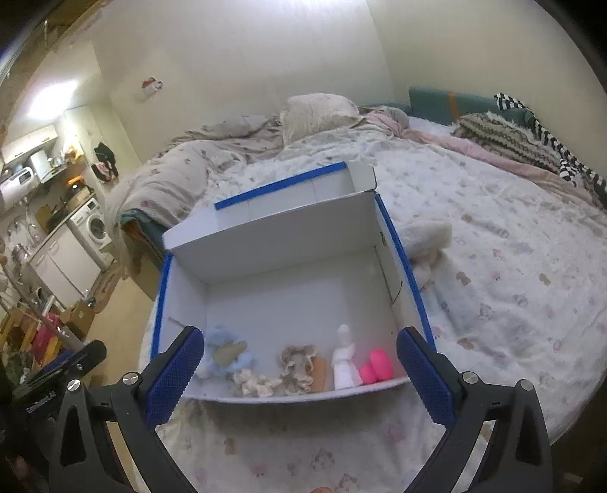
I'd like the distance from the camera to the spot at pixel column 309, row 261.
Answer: Approx. 402 mm.
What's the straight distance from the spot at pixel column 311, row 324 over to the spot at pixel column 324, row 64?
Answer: Approx. 1753 mm.
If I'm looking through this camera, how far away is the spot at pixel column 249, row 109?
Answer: Approx. 1365 mm.
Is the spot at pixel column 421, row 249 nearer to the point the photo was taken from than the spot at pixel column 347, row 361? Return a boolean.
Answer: False
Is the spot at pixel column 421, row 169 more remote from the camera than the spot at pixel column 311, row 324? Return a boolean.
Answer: True
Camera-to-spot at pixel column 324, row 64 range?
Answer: Approx. 1215 mm.
